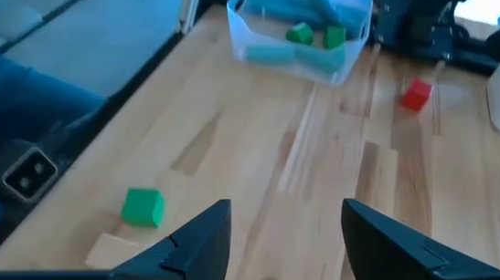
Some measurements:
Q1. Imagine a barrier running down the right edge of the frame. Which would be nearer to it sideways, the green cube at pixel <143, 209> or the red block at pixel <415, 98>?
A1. the red block

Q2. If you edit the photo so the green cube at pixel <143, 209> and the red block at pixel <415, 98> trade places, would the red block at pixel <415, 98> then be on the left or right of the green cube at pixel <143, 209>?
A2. left

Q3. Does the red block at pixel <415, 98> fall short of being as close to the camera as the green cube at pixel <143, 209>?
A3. yes

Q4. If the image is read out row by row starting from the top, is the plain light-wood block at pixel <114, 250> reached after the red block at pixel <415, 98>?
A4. yes

